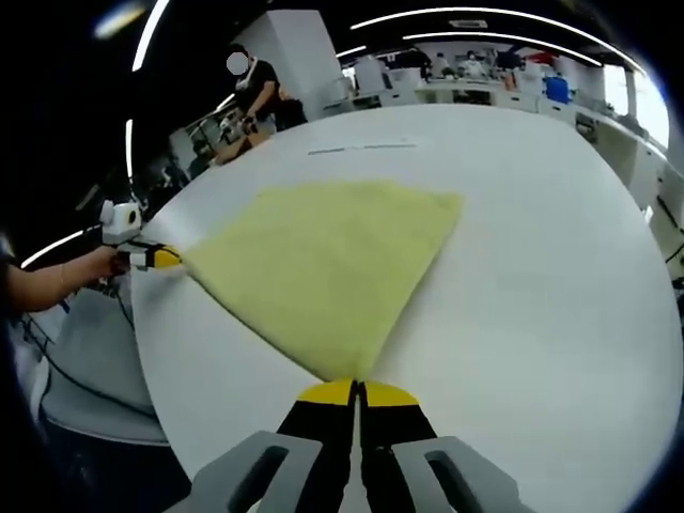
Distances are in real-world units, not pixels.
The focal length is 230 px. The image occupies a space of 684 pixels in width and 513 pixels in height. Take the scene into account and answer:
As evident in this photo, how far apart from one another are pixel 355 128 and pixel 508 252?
0.634 metres

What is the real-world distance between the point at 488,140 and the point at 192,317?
0.570m

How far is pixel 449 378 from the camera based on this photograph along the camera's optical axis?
0.116 m

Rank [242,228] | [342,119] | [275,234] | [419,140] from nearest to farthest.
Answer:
[275,234] → [242,228] → [419,140] → [342,119]

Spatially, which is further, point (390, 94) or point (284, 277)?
point (390, 94)

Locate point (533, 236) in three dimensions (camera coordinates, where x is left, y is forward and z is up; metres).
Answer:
(-0.169, 0.161, 0.035)

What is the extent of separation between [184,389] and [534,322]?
305 millimetres

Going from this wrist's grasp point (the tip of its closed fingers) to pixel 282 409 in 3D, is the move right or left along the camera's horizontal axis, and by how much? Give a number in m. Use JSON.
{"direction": "left", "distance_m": 0.059}

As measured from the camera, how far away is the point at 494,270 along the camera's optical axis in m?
0.154

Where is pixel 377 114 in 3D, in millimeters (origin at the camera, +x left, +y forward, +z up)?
(-94, 715, 616)

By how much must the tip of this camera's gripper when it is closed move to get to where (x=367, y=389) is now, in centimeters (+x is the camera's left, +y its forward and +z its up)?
(0.5, -3.2, 0.2)

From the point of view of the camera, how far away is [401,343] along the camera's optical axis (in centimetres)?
14.1

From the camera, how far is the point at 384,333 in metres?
0.146

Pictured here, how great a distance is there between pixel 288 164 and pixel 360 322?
1.667 feet

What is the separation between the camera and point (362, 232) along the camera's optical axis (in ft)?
0.716

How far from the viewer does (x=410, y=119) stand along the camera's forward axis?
55.2 cm

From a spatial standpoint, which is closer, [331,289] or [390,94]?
[331,289]

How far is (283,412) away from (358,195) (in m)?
0.249

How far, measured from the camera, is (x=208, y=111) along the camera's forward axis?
343.4cm

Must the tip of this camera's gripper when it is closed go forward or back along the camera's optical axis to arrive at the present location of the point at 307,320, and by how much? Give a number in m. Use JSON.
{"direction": "forward", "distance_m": 0.041}

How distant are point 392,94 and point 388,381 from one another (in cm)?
249.2

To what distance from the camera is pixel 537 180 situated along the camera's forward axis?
21.5 cm

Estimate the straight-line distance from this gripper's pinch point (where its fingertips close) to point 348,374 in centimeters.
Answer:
1.7

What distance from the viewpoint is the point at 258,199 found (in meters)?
0.393

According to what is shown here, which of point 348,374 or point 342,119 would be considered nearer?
point 348,374

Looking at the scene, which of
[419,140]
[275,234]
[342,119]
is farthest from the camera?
[342,119]

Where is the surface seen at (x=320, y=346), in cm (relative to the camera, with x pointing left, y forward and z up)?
(2.3, 15.1, -5.1)
